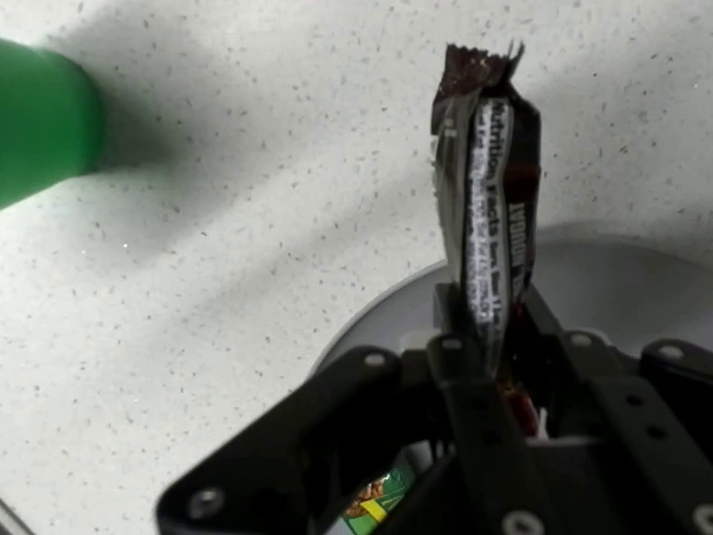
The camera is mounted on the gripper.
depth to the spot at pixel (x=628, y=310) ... 24 cm
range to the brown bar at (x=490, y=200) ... 13 cm
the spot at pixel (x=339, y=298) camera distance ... 26 cm
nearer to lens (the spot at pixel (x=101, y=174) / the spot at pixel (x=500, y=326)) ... the spot at pixel (x=500, y=326)
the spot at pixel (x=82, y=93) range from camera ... 23 cm
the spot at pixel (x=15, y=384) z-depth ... 30 cm
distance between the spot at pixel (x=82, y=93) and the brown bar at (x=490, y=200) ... 19 cm
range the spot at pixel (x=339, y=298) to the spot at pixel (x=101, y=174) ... 12 cm
